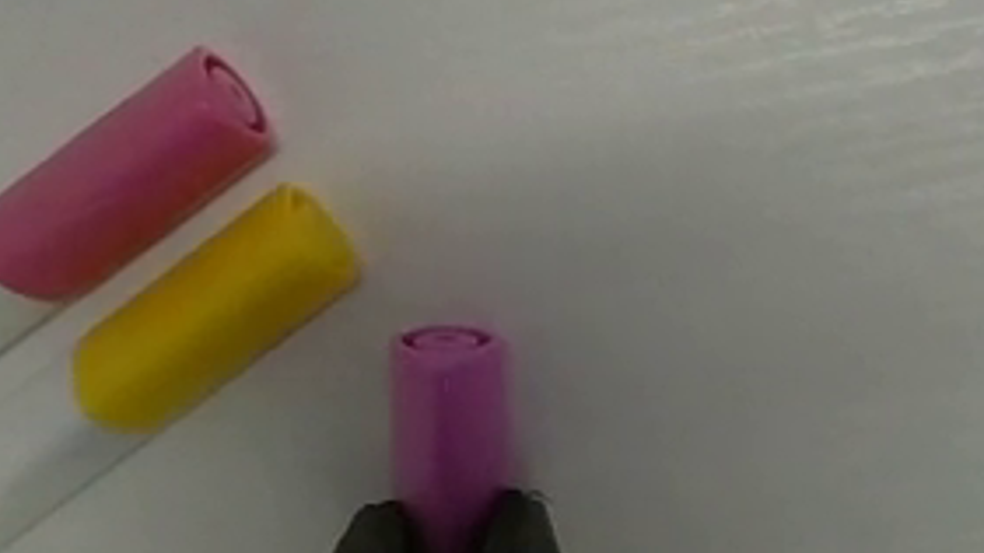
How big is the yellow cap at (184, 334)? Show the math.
Physical size: about 3.2 cm
Opposite edges: (84, 410), (333, 223)
Apparent size = sqrt((333 - 84)^2 + (410 - 223)^2) = 311 px
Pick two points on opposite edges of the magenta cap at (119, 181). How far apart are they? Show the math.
Physical size: about 1.3 cm
Opposite edges: (81, 131), (161, 237)
Apparent size = sqrt((161 - 81)^2 + (237 - 131)^2) = 133 px
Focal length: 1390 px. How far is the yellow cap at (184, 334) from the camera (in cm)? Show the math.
Depth = focal length * physical size / apparent size = 1390 * 3.2 / 311 = 14.3 cm
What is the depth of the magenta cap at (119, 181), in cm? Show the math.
Depth = focal length * physical size / apparent size = 1390 * 1.3 / 133 = 13.6 cm
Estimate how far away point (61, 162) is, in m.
0.14
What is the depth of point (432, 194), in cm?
13.9
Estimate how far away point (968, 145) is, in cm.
13.1
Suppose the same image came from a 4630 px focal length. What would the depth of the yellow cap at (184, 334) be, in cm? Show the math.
Depth = focal length * physical size / apparent size = 4630 * 3.2 / 311 = 47.6 cm
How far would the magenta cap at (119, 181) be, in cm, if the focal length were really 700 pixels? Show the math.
Depth = focal length * physical size / apparent size = 700 * 1.3 / 133 = 6.8 cm
